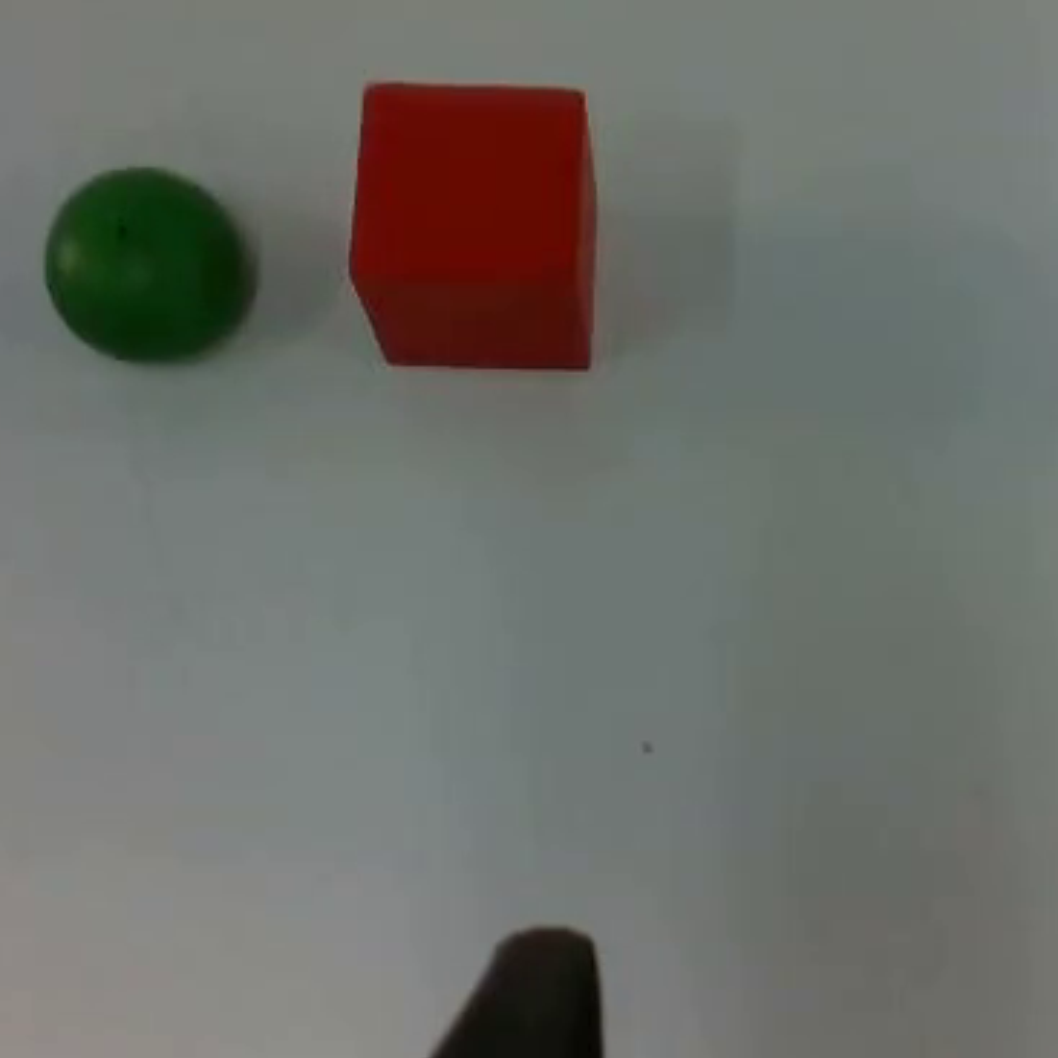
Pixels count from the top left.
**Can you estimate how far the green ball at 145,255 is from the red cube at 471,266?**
7.7 cm

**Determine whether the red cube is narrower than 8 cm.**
yes

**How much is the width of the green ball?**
4.4 cm

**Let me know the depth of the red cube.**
36.7 cm

